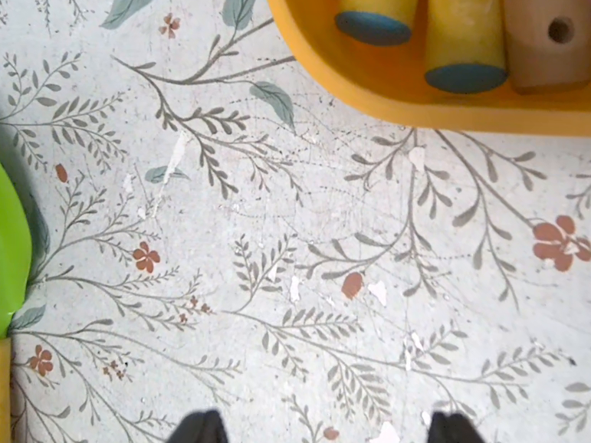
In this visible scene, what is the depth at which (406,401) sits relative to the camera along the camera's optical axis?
0.214 m

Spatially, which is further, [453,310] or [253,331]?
[253,331]

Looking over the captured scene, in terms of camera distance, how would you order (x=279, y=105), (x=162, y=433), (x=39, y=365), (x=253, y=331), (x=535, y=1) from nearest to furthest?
1. (x=535, y=1)
2. (x=279, y=105)
3. (x=253, y=331)
4. (x=162, y=433)
5. (x=39, y=365)

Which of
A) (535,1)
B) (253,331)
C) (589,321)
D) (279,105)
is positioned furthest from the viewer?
(253,331)

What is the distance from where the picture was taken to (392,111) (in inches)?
5.14

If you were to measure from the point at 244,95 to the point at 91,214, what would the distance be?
0.103m

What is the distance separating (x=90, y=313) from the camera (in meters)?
0.276

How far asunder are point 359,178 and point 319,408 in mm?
93

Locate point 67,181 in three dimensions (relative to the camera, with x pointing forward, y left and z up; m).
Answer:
(0.271, 0.115, 0.021)

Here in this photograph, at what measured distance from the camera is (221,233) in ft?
0.780

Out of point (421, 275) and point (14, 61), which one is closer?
point (421, 275)

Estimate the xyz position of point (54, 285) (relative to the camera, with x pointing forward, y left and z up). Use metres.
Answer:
(0.284, 0.125, -0.029)

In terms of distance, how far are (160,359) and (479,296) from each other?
0.500 ft

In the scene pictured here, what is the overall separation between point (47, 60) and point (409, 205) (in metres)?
0.196

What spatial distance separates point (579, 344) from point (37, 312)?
0.260 meters

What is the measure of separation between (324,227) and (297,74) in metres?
0.061

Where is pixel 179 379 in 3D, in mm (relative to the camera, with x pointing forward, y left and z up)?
(259, 53, -67)

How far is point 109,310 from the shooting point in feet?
0.888

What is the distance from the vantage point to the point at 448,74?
151 mm

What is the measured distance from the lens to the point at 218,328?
0.806 feet

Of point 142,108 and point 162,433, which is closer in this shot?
point 142,108

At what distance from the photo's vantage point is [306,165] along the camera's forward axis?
0.216 meters

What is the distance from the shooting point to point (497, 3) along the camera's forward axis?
143mm
